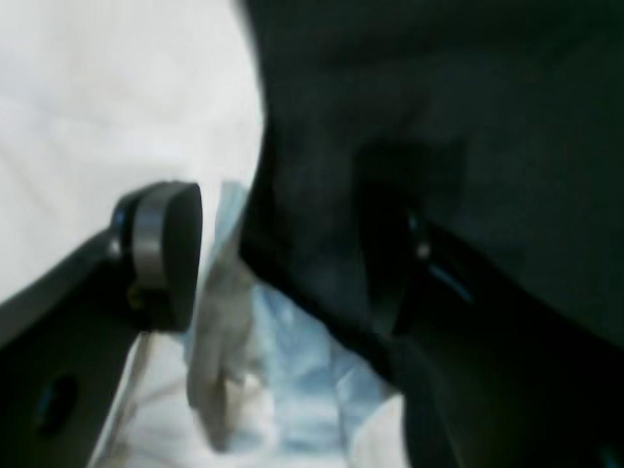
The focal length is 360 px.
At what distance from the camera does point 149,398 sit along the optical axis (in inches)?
7.85

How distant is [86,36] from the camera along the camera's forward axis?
0.470 ft

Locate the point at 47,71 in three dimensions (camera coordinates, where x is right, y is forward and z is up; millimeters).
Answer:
(-120, 150, 74)

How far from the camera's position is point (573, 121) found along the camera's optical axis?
0.442ft

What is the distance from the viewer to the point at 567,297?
156 millimetres

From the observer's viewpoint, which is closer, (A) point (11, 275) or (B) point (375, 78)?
(B) point (375, 78)

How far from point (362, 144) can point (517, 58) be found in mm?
59

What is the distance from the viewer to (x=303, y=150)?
14.8 cm

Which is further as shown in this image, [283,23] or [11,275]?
[11,275]

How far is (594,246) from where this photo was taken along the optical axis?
0.148 meters

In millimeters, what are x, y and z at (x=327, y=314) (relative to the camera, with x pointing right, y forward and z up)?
(7, 171, -38)

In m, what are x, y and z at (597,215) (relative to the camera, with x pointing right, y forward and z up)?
(0.107, 0.144, 0.007)

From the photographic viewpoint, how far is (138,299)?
78mm

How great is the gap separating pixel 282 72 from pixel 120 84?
0.237 ft

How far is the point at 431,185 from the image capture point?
0.147 meters

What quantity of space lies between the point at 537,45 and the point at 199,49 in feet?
0.403

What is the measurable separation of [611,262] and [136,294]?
6.74 inches

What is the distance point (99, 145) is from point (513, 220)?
182 mm

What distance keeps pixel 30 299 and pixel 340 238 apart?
0.118 m

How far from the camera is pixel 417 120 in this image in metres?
0.140
